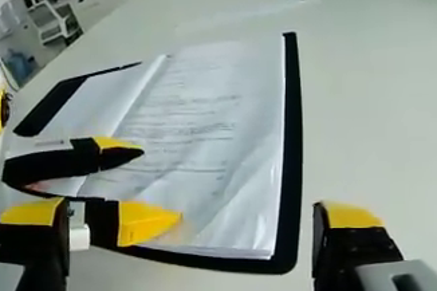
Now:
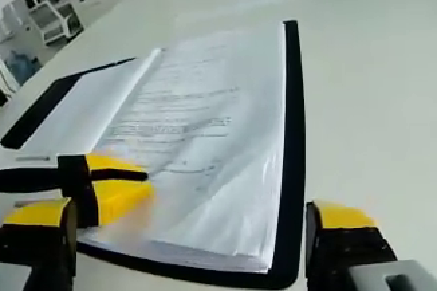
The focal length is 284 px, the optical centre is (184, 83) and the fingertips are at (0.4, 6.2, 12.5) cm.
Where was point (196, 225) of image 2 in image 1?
[206, 220]
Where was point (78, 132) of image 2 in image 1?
[87, 132]
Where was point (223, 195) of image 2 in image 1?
[231, 194]
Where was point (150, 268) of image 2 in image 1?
[161, 259]
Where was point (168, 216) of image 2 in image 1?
[179, 212]
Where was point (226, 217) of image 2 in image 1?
[235, 213]
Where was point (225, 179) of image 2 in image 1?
[232, 179]
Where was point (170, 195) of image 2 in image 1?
[180, 192]
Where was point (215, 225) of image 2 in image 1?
[225, 221]
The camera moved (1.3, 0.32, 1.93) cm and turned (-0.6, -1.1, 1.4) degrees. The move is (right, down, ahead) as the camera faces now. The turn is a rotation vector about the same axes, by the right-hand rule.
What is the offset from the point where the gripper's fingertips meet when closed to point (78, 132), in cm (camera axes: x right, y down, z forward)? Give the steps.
Match in image 1: (87, 132)
Lens distortion: too large to triangulate
Estimated depth ≈ 32.3 cm
Right of the camera ≈ -12.8 cm
Down from the camera ≈ 5.8 cm
Offset = (right, down, depth) - fingertips = (-12.8, 5.8, 32.3) - (0.4, 6.2, 12.5) = (-13.2, -0.4, 19.8) cm
Between the fingers? no
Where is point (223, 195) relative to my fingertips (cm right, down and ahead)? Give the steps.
Match in image 1: (231, 194)
Lens distortion: small
Corrected for the turn = (231, 194) rotated by (0.6, 1.1, -1.4) degrees = (239, 190)
Shift in x = 239 - 223 = 16 px
Pixels from centre = 239 - 184 = 55 px
Depth = (focal length · move right - pixels from centre · move ahead) / shift = (284 · 1.3 - 55 · 1.93) / 16 = (369.2 - 106.15) / 16 = 263.05 / 16 = 16.4 cm
Right of the camera ≈ 2.4 cm
Down from the camera ≈ 6.9 cm
Offset = (right, down, depth) - fingertips = (2.4, 6.9, 16.4) - (0.4, 6.2, 12.5) = (2.0, 0.7, 3.9) cm
Between the fingers? no
